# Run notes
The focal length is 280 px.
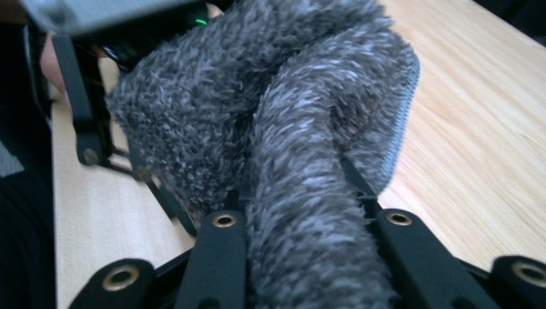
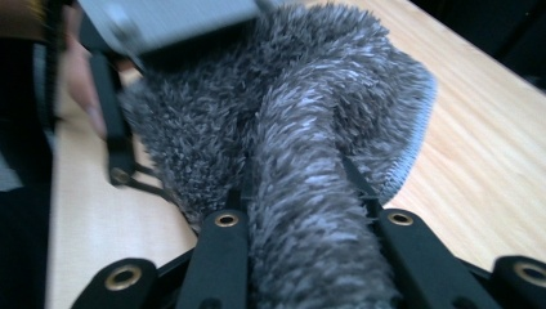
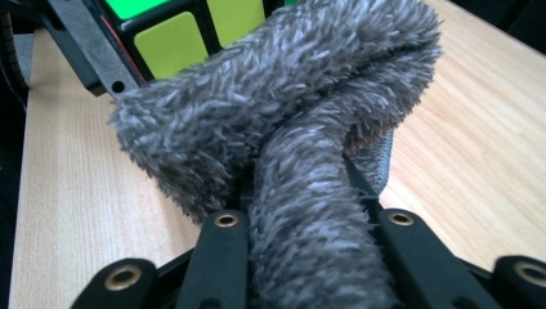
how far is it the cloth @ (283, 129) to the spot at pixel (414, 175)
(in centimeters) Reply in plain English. That's roughly 18 cm.
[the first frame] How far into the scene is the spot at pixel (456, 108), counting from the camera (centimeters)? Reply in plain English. 30 cm, roughly.
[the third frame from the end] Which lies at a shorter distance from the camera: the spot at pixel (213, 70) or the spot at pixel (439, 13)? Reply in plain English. The spot at pixel (213, 70) is nearer the lens.
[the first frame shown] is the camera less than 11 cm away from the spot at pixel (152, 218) no
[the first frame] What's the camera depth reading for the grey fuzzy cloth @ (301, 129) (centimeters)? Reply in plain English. That's 8 cm.
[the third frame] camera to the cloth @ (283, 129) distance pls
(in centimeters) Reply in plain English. I'd estimate 9 cm.
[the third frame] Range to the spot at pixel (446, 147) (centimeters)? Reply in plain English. 25 cm from the camera.
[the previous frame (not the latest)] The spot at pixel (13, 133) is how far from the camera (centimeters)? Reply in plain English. Maybe 35 cm.
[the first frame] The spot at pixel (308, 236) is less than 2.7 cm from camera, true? no
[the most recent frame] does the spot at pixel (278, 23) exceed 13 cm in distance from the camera no
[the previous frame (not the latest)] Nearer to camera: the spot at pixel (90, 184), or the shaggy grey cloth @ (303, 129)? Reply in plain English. The shaggy grey cloth @ (303, 129) sits closer.
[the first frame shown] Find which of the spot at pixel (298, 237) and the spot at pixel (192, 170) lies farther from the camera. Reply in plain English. The spot at pixel (192, 170), by depth.
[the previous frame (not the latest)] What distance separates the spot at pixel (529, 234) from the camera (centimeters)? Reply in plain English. 25 cm or so.
